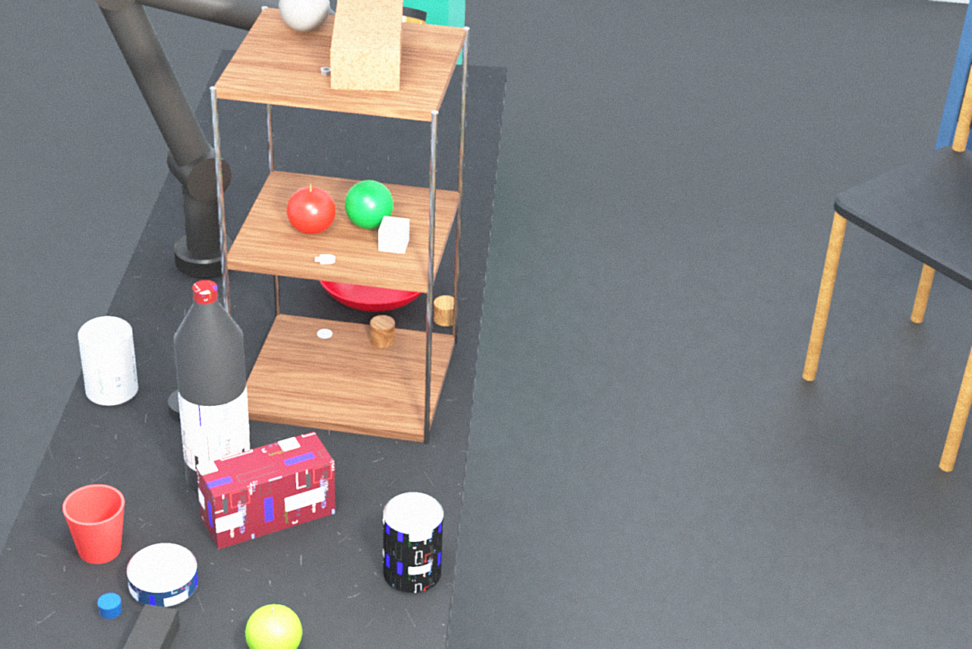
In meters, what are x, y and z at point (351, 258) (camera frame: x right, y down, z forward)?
(-0.179, -0.088, 2.129)

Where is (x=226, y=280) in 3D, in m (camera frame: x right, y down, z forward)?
(-0.347, -0.058, 2.127)

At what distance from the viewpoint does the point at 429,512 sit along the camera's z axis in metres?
1.961

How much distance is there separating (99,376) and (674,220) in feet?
6.962

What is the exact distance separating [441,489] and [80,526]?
48.3 cm

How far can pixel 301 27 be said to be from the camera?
81.77 inches

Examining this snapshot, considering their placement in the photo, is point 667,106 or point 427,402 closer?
point 427,402

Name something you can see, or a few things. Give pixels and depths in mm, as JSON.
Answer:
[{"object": "ball", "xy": [368, 204], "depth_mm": 2145}]

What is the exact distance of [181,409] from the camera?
2.073 m

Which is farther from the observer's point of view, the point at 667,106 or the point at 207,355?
the point at 667,106

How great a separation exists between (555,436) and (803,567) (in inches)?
23.38

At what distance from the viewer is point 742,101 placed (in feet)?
15.162

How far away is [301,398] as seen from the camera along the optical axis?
2.289 meters

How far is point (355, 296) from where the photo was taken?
252.0 centimetres

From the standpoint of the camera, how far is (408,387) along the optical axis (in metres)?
2.319

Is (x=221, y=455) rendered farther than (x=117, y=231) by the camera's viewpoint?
No

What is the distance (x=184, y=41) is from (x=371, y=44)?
9.769 feet

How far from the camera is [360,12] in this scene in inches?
79.97
